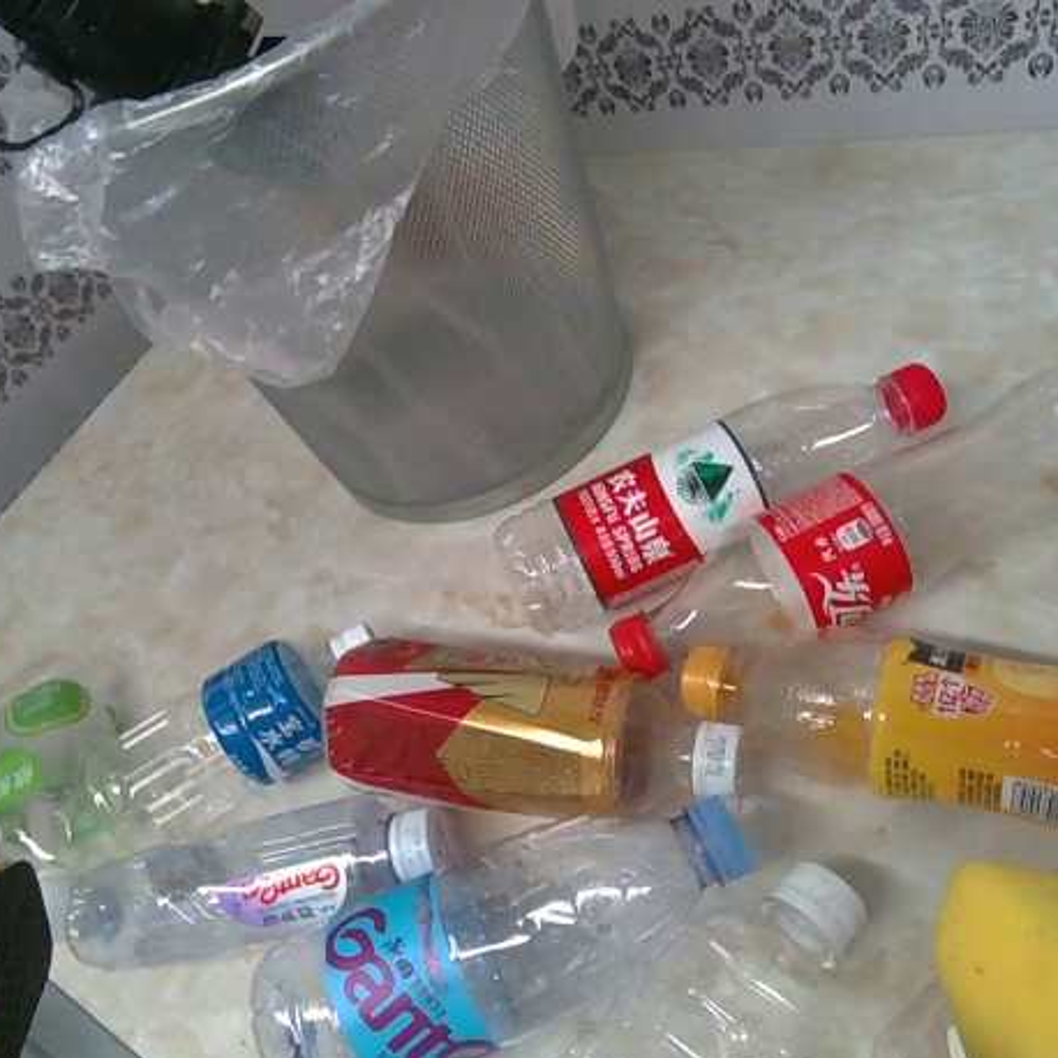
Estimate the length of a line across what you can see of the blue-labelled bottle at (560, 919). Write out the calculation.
Physical size ≈ 19.8 cm
Opposite edges: (257, 1052), (742, 841)
Size in the image = √((742 - 257)² + (1052 - 841)²) = 529 px
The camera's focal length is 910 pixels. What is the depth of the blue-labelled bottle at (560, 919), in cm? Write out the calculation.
Distance from the camera = focal length × physical size / size in the image = 910 × 19.8 / 529 = 34.1 cm
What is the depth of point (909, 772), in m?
0.327
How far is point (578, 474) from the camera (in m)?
0.539
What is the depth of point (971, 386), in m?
0.472
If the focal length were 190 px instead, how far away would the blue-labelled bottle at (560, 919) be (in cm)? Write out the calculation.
Distance from the camera = focal length × physical size / size in the image = 190 × 19.8 / 529 = 7.1 cm
